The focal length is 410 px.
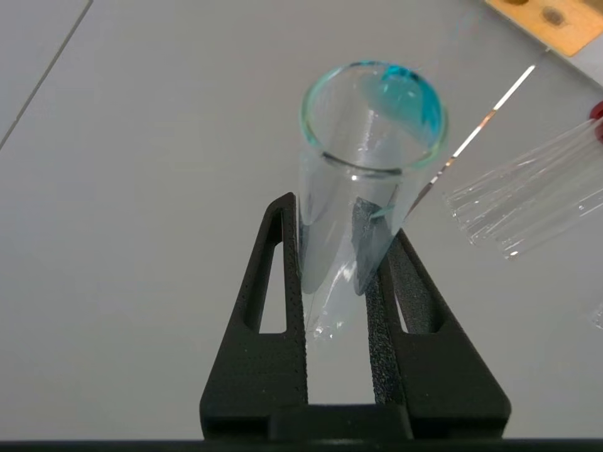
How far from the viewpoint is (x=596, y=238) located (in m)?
0.36

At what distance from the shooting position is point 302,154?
0.40m

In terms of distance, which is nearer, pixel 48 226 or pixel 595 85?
pixel 595 85

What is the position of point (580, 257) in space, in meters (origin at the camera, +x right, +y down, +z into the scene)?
(0.252, 0.028, 0.369)

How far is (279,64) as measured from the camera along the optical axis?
0.40 meters

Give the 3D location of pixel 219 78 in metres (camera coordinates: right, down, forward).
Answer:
(-0.085, -0.152, 0.414)

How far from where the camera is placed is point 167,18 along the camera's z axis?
0.42 meters

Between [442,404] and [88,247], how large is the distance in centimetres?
46.8

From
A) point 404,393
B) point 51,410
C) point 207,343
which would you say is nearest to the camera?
point 404,393

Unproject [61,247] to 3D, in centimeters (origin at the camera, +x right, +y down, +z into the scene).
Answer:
(-27.6, 2.5, 45.8)

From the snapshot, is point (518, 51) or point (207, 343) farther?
point (207, 343)

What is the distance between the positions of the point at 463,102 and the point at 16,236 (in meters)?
0.51

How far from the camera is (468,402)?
6.8 centimetres

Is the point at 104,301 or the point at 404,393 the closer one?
the point at 404,393

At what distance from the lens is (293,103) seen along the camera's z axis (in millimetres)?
404

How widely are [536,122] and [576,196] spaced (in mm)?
75

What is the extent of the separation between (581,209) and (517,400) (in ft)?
0.62

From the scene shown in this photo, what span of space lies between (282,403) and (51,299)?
0.49 meters

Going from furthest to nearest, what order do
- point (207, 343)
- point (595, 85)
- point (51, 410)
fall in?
1. point (51, 410)
2. point (207, 343)
3. point (595, 85)

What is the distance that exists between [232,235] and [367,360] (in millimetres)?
189

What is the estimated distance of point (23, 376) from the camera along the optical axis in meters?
0.48

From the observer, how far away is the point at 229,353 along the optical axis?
78mm

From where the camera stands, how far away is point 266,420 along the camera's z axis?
6.7cm
